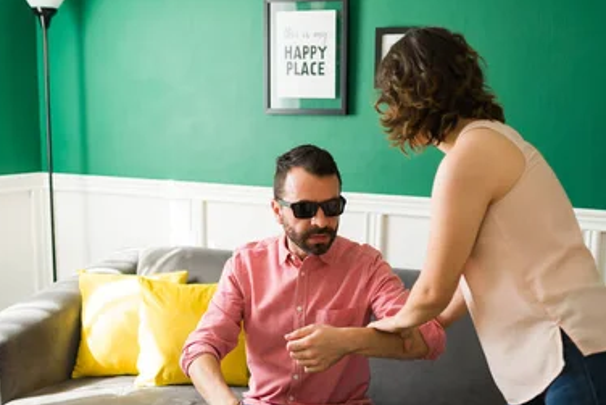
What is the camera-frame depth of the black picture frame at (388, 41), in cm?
295.3
